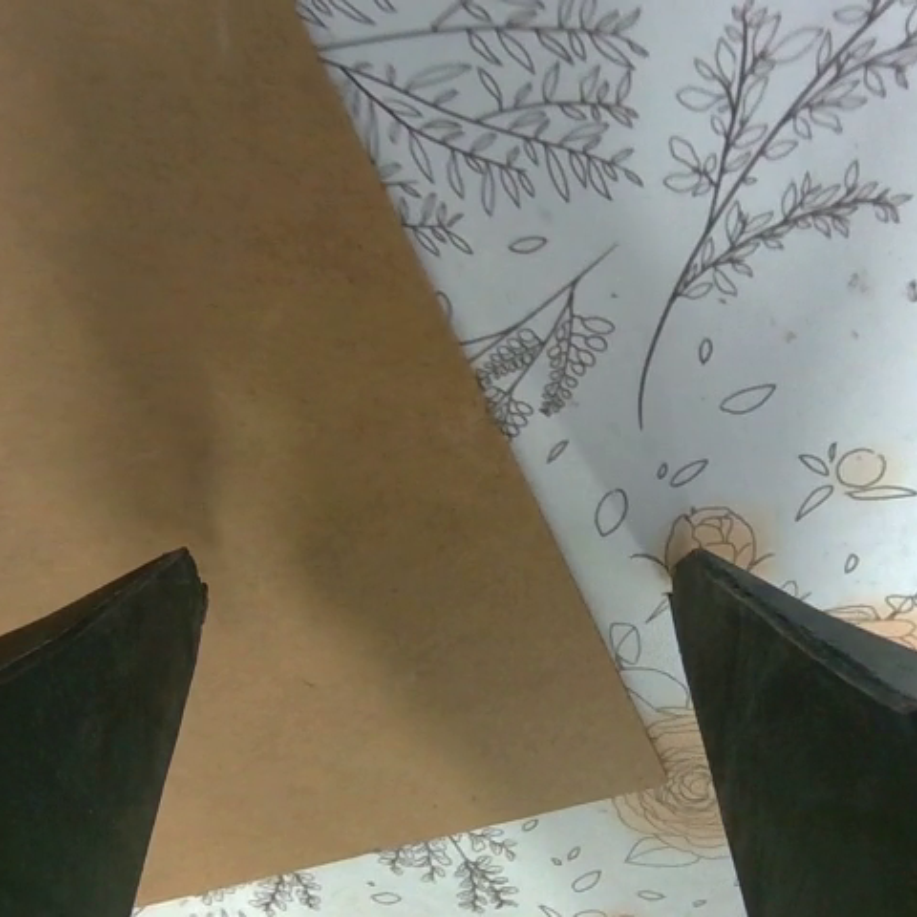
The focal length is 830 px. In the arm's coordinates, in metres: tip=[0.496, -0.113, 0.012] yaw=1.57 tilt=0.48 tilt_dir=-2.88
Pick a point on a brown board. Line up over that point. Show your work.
Brown board: pixel (35, 339)
Where the gripper would land: (441, 546)
Error right in the picture ≈ -0.075 m
Error up in the picture ≈ 0.039 m
Picture right, in the arm's axes = (cos(yaw), sin(yaw)) = (cos(1.57), sin(1.57)) = (0.001, 1.000)
Picture up, in the arm's axes = (-sin(yaw), cos(yaw)) = (-1.000, 0.001)
Move = error right · picture right + error up · picture up = -0.075 · (0.001, 1.000) + 0.039 · (-1.000, 0.001) = (-0.039, -0.075) m
Goal = tip + move = (0.496, -0.113) + (-0.039, -0.075) = (0.457, -0.188) m
Length of the move = √((-0.039)² + (-0.075)²) = 0.085 m
Lined up before the move (within 0.02 m)? 0.085 ≥ 0.02, so no
